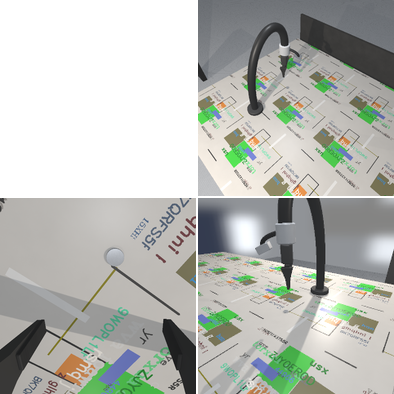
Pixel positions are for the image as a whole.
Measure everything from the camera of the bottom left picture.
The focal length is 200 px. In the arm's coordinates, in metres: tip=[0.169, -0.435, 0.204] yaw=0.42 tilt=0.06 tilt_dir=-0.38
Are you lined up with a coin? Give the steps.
Coin: at (115, 257)
Where the gripper would land: (106, 269)
Error right in the picture ≈ 0.011 m
Error up in the picture ≈ 0.014 m
Picture right, in the arm's axes = (cos(yaw), sin(yaw)) = (cos(0.42), sin(0.42)) = (0.913, 0.408)
Picture up, in the arm's axes = (-sin(yaw), cos(yaw)) = (-0.408, 0.913)
Move = error right × picture right + error up × picture up = 0.011 × (0.913, 0.408) + 0.014 × (-0.408, 0.913) = (0.004, 0.017) m
New position = tip + move = (0.169, -0.435) + (0.004, 0.017) = (0.173, -0.418) m
Distance to move = √(0.004² + 0.017²) = 0.017 m
Lined up (within 0.02 m)? 0.017 < 0.02, so yes
